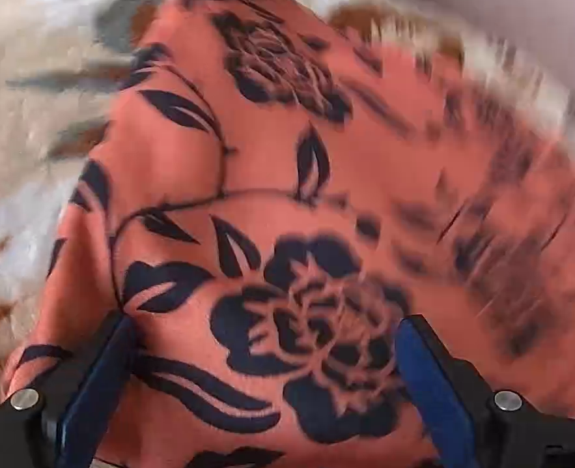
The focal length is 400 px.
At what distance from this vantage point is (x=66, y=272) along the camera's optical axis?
3.79 inches

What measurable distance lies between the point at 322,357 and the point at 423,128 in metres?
0.15

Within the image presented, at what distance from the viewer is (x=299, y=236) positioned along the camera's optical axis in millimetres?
139

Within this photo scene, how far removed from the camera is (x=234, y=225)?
0.428 ft

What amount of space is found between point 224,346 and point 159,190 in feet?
0.17

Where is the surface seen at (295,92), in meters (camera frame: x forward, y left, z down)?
(0.174, -0.004, -0.064)

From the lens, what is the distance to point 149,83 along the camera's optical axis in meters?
0.14

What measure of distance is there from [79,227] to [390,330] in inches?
4.15

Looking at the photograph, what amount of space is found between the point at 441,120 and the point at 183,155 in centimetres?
16.4

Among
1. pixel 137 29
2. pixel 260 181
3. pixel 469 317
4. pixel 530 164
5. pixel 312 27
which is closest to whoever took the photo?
pixel 260 181

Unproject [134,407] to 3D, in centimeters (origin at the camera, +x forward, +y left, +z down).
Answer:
(9.4, 4.0, 4.7)

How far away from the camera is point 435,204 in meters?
0.19

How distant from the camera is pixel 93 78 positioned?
16.6 cm

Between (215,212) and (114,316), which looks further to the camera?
(215,212)

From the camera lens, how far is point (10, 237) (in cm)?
12.3

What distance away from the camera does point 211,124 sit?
0.461ft

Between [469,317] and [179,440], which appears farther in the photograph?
[469,317]

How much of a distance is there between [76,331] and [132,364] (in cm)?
1.7

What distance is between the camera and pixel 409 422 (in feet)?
0.37

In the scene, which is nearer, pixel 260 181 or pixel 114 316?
pixel 114 316

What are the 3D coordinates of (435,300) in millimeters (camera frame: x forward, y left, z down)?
(158, -62, 28)

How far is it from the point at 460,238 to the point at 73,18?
0.24 meters

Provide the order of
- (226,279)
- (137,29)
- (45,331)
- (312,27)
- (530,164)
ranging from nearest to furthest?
(45,331) < (226,279) < (137,29) < (312,27) < (530,164)
